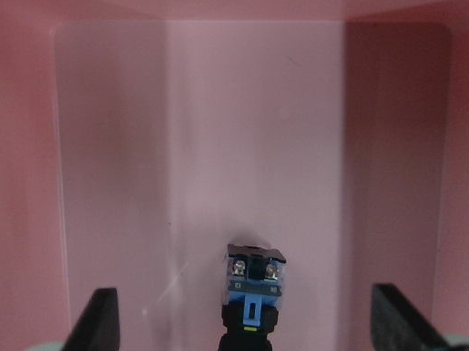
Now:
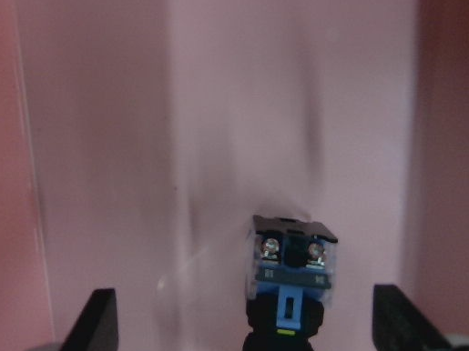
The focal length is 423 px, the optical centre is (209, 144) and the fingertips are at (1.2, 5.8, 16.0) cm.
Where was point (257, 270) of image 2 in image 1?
[229, 283]
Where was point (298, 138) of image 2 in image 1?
[261, 188]
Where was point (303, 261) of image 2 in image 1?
[262, 276]
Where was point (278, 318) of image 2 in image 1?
[244, 318]
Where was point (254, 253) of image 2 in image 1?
[228, 271]
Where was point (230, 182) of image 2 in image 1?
[211, 220]
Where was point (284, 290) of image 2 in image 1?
[248, 298]
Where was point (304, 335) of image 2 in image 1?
[263, 331]
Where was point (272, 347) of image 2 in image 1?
[241, 344]
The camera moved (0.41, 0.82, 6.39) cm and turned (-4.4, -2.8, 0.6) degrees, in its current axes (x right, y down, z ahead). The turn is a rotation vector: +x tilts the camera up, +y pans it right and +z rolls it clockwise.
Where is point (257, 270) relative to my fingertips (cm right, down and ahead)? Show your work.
Match in image 1: (229, 283)
Lens distortion: small
With the camera's turn undone = (229, 283) rotated by (4.4, 2.8, -0.6) degrees = (250, 248)
Parallax in y = 248 - 270 = -22 px
Pixels from centre = 248 - 144 = 104 px
Depth = (focal length * move down - pixels from centre * move ahead) / parallax = (423 * 0.82 - 104 * 6.39) / (-22) = (346.86 - 664.56) / (-22) = -317.7 / (-22) = 14.4 cm
Right of the camera = (x - centre x) * depth / focal length = (257 - 209) * 14.4 / 423 = 1.6 cm
Down from the camera = (y - centre y) * depth / focal length = (270 - 144) * 14.4 / 423 = 4.3 cm
Offset = (right, down, depth) - fingertips = (1.6, 4.3, 14.4) - (1.2, 5.8, 16.0) = (0.4, -1.5, -1.6) cm
Between the fingers? maybe
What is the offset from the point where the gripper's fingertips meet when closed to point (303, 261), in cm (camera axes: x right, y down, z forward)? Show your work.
Match in image 1: (262, 276)
Lens distortion: small
With the camera's turn undone = (262, 276) rotated by (4.4, 2.8, -0.6) degrees = (283, 241)
Parallax in x = 283 - 303 = -20 px
Pixels from centre = 283 - 209 = 74 px
Depth = (focal length * move right - pixels from centre * move ahead) / parallax = (423 * 0.41 - 74 * 6.39) / (-20) = (173.43 - 472.86) / (-20) = -299.43 / (-20) = 15.0 cm
Right of the camera = (x - centre x) * depth / focal length = (303 - 209) * 15.0 / 423 = 3.3 cm
Down from the camera = (y - centre y) * depth / focal length = (261 - 144) * 15.0 / 423 = 4.1 cm
Offset = (right, down, depth) - fingertips = (3.3, 4.1, 15.0) - (1.2, 5.8, 16.0) = (2.1, -1.7, -1.0) cm
Between the fingers? maybe
